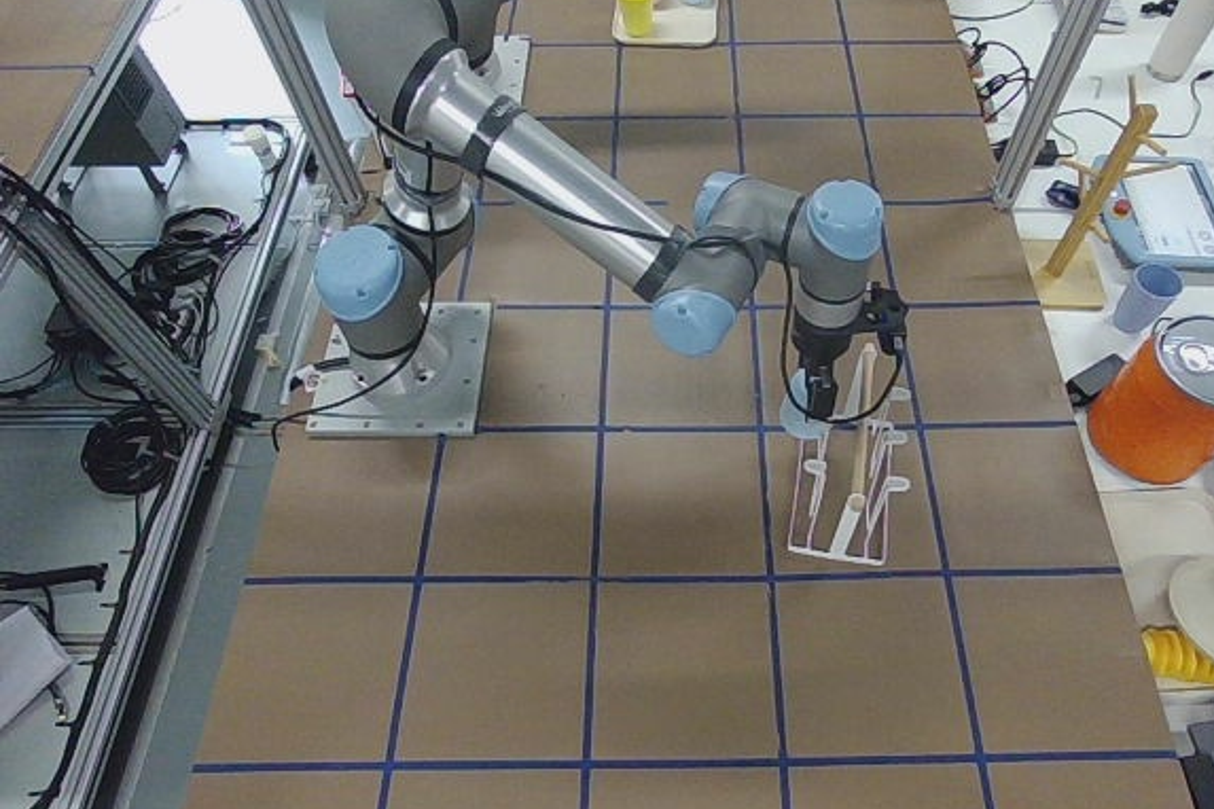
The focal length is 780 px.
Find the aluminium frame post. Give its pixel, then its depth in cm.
(1085, 11), 110.0 cm
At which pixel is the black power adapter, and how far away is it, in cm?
(1077, 390), 126.1 cm
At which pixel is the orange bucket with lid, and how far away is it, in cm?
(1166, 403), 107.8 cm
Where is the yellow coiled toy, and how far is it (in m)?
(1170, 655), 1.041 m
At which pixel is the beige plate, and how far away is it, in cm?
(1212, 613), 107.1 cm
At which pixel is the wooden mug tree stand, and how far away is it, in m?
(1070, 259), 1.419 m
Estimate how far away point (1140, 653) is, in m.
1.01
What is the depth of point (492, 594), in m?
1.05
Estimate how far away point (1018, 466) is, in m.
1.14
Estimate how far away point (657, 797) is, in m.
0.93
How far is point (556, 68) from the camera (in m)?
1.62
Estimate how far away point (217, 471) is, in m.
2.06
